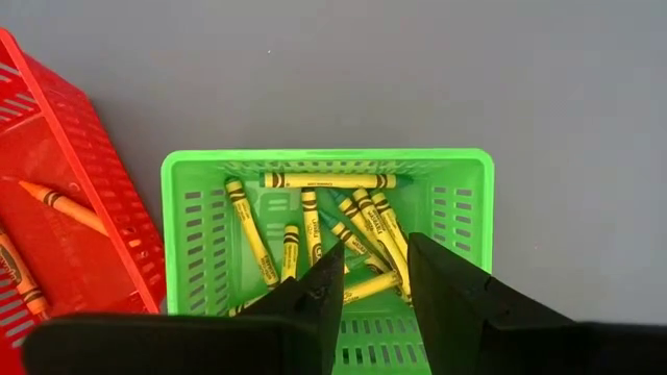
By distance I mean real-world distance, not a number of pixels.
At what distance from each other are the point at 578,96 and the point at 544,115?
2.5 centimetres

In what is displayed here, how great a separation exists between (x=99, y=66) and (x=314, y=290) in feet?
0.706

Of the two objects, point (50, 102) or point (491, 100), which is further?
point (491, 100)

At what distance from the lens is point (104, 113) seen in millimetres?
203

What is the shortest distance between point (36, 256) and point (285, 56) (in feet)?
0.638

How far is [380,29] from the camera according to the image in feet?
0.676

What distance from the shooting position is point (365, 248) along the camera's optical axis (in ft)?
0.664

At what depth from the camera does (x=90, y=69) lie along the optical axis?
0.201m

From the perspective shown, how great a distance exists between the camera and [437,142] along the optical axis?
0.211 metres

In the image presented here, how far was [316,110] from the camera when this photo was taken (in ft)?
0.681

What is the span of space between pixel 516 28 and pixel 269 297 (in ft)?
0.745

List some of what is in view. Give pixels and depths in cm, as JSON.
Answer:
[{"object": "orange crayon", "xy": [63, 206], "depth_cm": 19.6}, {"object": "red tray", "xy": [63, 125], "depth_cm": 15.1}, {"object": "green tray", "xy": [324, 159], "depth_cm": 15.3}]

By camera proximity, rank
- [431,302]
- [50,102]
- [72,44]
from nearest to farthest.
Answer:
1. [431,302]
2. [50,102]
3. [72,44]

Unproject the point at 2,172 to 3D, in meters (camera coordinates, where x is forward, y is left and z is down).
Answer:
(0.200, 0.200, -0.011)

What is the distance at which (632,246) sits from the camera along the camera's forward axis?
220 millimetres

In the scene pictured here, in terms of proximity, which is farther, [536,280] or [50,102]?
[536,280]

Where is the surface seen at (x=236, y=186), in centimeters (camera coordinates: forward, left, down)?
(19.8, 5.9, -0.2)

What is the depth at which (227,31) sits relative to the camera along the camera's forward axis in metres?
0.203
